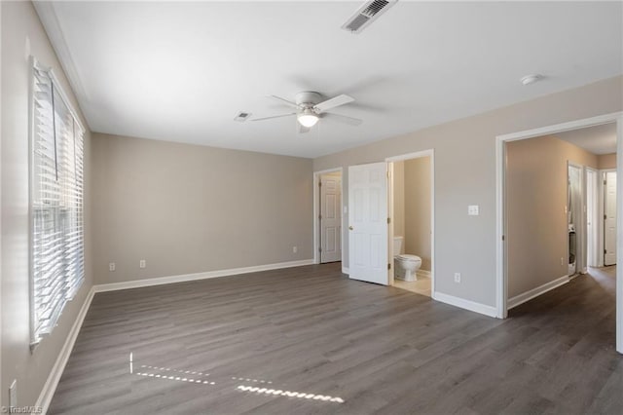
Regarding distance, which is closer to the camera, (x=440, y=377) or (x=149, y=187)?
(x=440, y=377)

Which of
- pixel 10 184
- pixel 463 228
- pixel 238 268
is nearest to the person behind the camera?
pixel 10 184

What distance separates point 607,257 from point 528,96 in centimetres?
554

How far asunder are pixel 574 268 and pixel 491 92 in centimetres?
474

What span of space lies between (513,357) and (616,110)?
2395mm

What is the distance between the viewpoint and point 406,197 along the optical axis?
5887 millimetres

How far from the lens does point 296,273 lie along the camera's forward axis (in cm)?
574

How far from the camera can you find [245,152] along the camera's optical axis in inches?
229

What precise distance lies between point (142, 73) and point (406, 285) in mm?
4582

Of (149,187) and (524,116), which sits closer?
(524,116)

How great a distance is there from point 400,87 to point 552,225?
3.74m

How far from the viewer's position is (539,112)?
3.04m

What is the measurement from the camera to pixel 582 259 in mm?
5496

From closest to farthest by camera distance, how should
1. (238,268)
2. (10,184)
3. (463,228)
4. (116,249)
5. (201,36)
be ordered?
(10,184), (201,36), (463,228), (116,249), (238,268)

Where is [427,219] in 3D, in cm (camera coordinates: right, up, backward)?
(224, -23, -549)

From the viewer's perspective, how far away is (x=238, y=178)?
18.8 ft

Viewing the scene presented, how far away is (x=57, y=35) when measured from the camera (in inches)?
78.4

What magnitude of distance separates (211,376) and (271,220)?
4.08m

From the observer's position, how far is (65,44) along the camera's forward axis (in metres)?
2.08

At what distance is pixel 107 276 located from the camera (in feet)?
14.9

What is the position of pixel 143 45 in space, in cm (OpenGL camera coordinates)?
(-123, 119, -208)

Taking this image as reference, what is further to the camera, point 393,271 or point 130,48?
point 393,271

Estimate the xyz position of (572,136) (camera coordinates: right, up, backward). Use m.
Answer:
(4.11, 1.11, -4.48)
